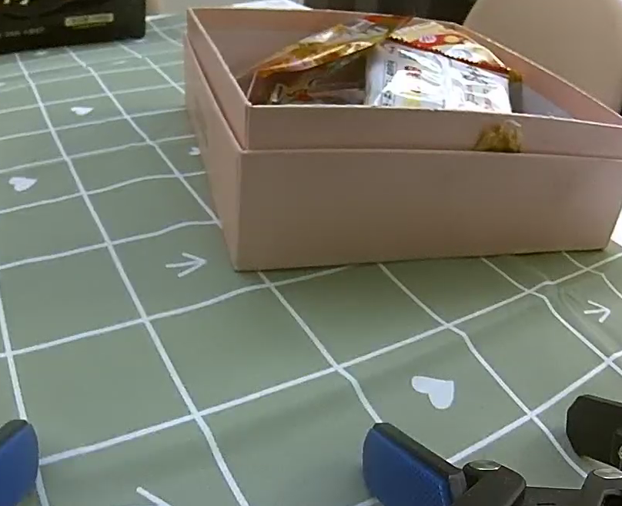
Quick one: pixel (80, 92) or pixel (97, 420), which is farther out from the camera? pixel (80, 92)
Pixel (244, 383) or pixel (132, 58): which one is farther away from the camera? pixel (132, 58)
pixel (188, 403) further than 29 centimetres from cam no
